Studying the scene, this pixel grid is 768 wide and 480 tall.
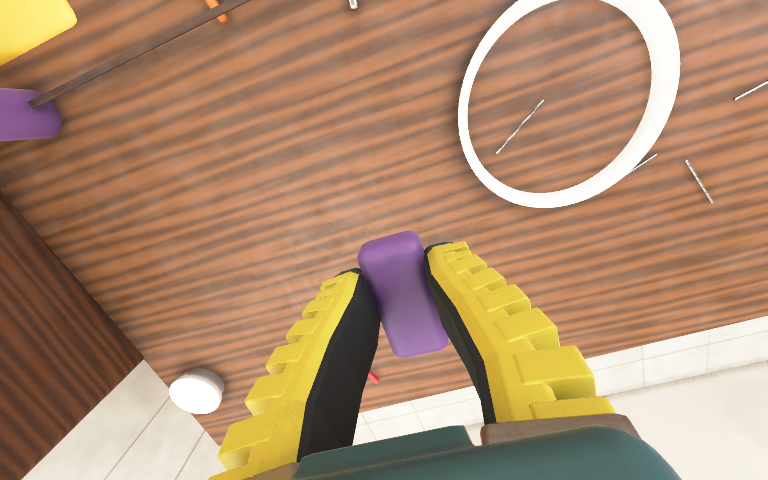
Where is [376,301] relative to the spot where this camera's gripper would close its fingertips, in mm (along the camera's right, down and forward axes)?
(-11, 6, 0)

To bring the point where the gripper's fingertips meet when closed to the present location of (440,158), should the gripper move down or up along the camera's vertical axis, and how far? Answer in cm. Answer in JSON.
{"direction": "up", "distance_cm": 13.6}

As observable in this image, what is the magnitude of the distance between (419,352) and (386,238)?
60mm

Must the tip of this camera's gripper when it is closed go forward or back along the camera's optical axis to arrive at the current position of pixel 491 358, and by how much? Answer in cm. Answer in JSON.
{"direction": "back", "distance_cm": 6.9}

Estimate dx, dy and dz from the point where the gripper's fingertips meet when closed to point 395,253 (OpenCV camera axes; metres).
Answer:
(-0.003, -0.017, -0.011)

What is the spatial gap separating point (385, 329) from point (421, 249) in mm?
45

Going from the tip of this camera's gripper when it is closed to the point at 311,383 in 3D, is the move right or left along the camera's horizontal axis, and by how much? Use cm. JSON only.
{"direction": "left", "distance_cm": 2.8}

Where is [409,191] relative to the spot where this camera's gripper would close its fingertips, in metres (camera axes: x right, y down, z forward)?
(0.029, -0.093, 0.297)

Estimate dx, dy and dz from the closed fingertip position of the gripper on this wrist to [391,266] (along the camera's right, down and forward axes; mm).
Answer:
(-5, -11, -9)

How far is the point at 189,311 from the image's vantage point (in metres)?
0.528

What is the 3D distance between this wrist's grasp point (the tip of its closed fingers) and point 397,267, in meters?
0.014

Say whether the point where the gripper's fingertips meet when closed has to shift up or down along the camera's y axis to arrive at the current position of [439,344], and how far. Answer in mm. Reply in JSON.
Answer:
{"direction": "down", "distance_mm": 28}

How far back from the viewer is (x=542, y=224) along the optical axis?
1.475 feet

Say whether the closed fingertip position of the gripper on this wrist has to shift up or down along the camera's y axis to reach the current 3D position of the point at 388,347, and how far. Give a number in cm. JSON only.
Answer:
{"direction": "down", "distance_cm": 17.4}

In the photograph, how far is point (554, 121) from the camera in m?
0.395

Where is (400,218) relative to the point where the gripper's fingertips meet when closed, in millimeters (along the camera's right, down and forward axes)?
(17, -55, 313)

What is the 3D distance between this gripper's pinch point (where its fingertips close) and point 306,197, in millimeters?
339

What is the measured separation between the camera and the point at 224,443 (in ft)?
0.234

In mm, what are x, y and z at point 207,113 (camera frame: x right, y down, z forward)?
(-236, -169, 402)

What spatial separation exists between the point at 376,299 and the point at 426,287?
0.024 m
